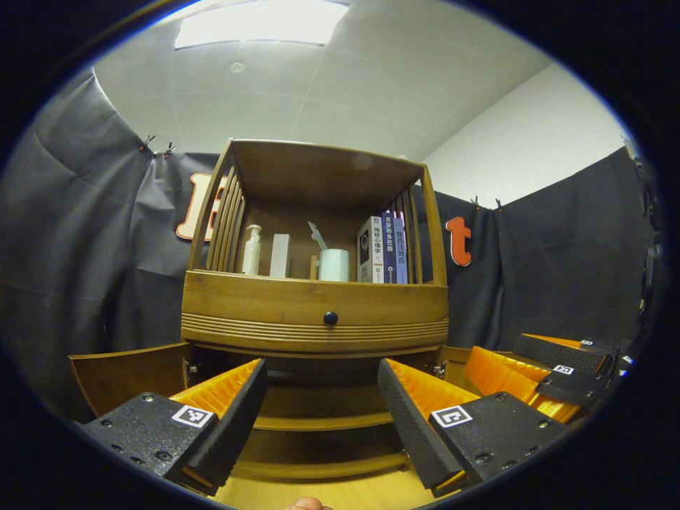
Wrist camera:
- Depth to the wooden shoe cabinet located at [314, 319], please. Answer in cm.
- 37 centimeters
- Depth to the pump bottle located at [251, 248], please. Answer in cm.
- 64 centimeters
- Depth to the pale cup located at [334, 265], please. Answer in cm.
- 57 centimeters
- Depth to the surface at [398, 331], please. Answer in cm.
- 40 centimeters
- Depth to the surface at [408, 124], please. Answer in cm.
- 191 centimeters
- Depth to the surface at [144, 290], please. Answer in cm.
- 54 centimeters
